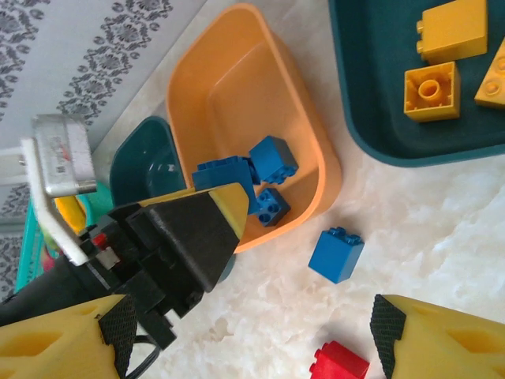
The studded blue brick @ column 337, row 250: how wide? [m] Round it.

Somewhere near 0.04 m.

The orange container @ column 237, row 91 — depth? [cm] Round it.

It's 40 cm away.

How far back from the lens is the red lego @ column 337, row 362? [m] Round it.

It's about 0.27 m away.

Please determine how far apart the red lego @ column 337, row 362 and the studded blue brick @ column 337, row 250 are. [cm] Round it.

Straight line: 10 cm.

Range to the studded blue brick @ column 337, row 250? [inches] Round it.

11 in from the camera.

